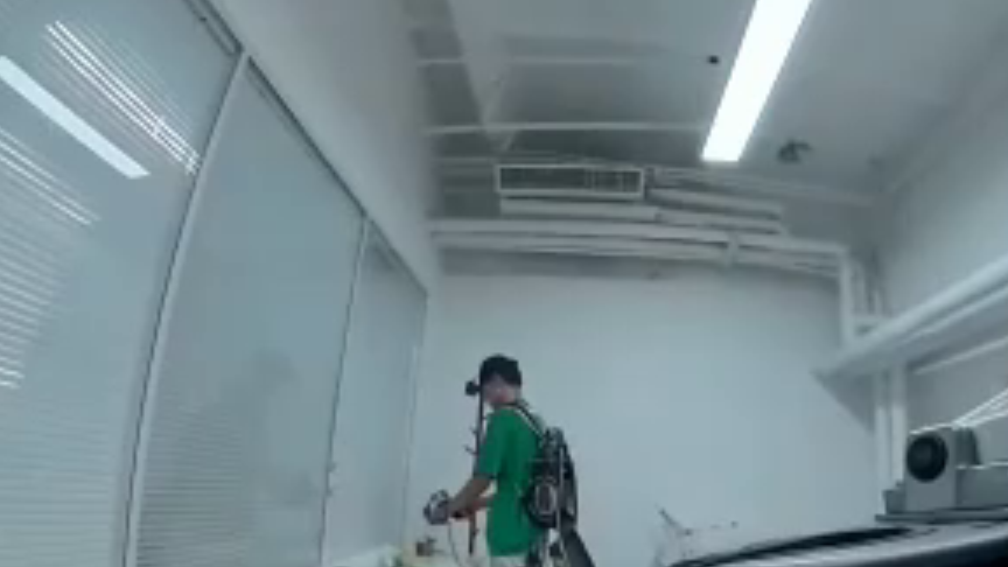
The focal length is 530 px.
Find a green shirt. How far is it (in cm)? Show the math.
Position in the image: (505, 449)
Edge pixels: (503, 555), (509, 408)
Size in pixels = √((509 - 503)² + (555 - 408)²) = 147 px
Physical size ≈ 66.6 cm
Distance from the camera = focal length · physical size / size in pixels = 530 · 66.6 / 147 = 240.1 cm
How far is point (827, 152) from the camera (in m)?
3.06
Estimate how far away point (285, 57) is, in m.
1.56
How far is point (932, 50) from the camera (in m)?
2.17
